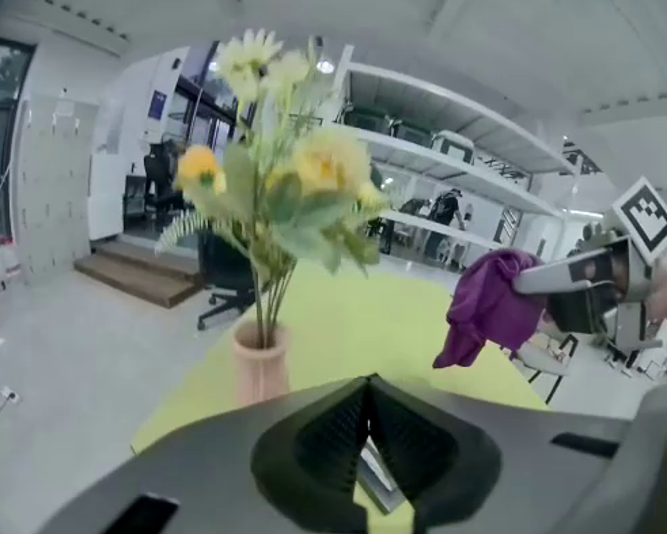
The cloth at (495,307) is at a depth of 18.1 centimeters.
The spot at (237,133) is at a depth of 536.1 centimeters.
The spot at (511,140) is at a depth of 109.2 centimeters.
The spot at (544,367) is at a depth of 79.7 centimeters.
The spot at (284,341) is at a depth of 15.8 centimeters.
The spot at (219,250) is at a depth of 155.8 centimeters.
